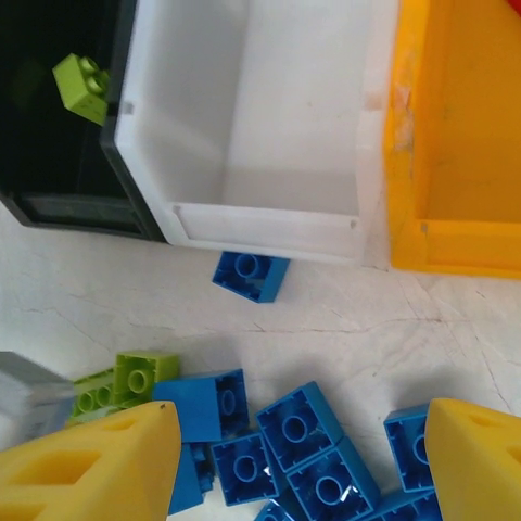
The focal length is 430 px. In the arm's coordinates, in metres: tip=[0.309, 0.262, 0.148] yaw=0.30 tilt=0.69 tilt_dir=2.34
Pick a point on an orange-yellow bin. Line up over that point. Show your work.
Orange-yellow bin: at (517, 255)
Going straight down, the gripper lands at: (391, 364)
Gap right in the image ≈ 0.055 m
Gap up in the image ≈ 0.047 m
Image right, in the arm's axes = (cos(yaw), sin(yaw)) = (cos(0.30), sin(0.30)) = (0.955, 0.296)
Image up, in the arm's axes = (-sin(yaw), cos(yaw)) = (-0.296, 0.955)
Move = gap right × image right + gap up × image up = 0.055 × (0.955, 0.296) + 0.047 × (-0.296, 0.955) = (0.039, 0.061) m
Target = tip + move = (0.309, 0.262) + (0.039, 0.061) = (0.348, 0.323) m
Length of the move = √(0.039² + 0.061²) = 0.072 m
Lined up to begin with (within 0.02 m)? 0.072 ≥ 0.02, so no
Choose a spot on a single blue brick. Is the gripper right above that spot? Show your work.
Single blue brick: at (249, 274)
Going straight down, the gripper lands at: (391, 364)
Gap right in the image ≈ -0.070 m
Gap up in the image ≈ 0.048 m
Image right, in the arm's axes = (cos(yaw), sin(yaw)) = (cos(0.30), sin(0.30)) = (0.955, 0.296)
Image up, in the arm's axes = (-sin(yaw), cos(yaw)) = (-0.296, 0.955)
Move = gap right × image right + gap up × image up = -0.070 × (0.955, 0.296) + 0.048 × (-0.296, 0.955) = (-0.081, 0.025) m
Target = tip + move = (0.309, 0.262) + (-0.081, 0.025) = (0.228, 0.287) m
Length of the move = √((-0.081)² + 0.025²) = 0.085 m
Lined up (within 0.02 m)? 0.085 ≥ 0.02, so no
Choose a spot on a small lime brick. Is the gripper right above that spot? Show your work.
Small lime brick: at (84, 87)
Going straight down, the gripper lands at: (391, 364)
Gap right in the image ≈ -0.173 m
Gap up in the image ≈ 0.167 m
Image right, in the arm's axes = (cos(yaw), sin(yaw)) = (cos(0.30), sin(0.30)) = (0.955, 0.296)
Image up, in the arm's axes = (-sin(yaw), cos(yaw)) = (-0.296, 0.955)
Move = gap right × image right + gap up × image up = -0.173 × (0.955, 0.296) + 0.167 × (-0.296, 0.955) = (-0.215, 0.108) m
Target = tip + move = (0.309, 0.262) + (-0.215, 0.108) = (0.094, 0.370) m
Length of the move = √((-0.215)² + 0.108²) = 0.241 m
Lined up (within 0.02 m)? 0.241 ≥ 0.02, so no
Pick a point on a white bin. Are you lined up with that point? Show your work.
White bin: at (267, 224)
Going straight down, the gripper lands at: (391, 364)
Gap right in the image ≈ -0.048 m
Gap up in the image ≈ 0.067 m
Image right, in the arm's axes = (cos(yaw), sin(yaw)) = (cos(0.30), sin(0.30)) = (0.955, 0.296)
Image up, in the arm's axes = (-sin(yaw), cos(yaw)) = (-0.296, 0.955)
Move = gap right × image right + gap up × image up = -0.048 × (0.955, 0.296) + 0.067 × (-0.296, 0.955) = (-0.066, 0.050) m
Target = tip + move = (0.309, 0.262) + (-0.066, 0.050) = (0.243, 0.312) m
Length of the move = √((-0.066)² + 0.050²) = 0.083 m
Lined up (within 0.02 m)? 0.083 ≥ 0.02, so no
